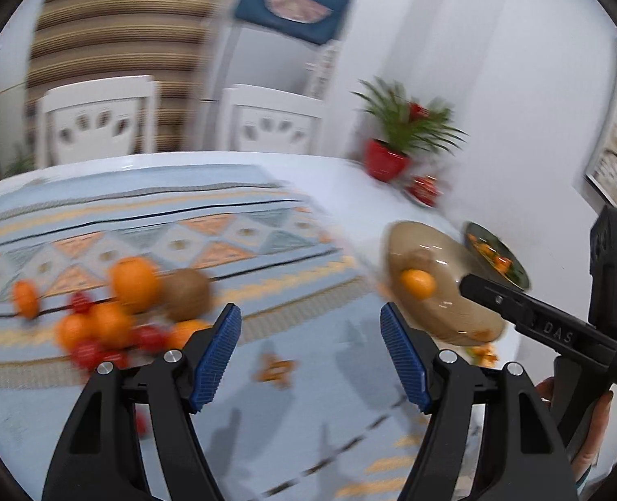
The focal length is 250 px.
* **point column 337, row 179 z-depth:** 0.665 m
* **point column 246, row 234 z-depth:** 0.351 m
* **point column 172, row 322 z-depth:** 0.220 m
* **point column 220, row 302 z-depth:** 0.261 m
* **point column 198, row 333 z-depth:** 0.087 m
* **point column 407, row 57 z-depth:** 0.633 m
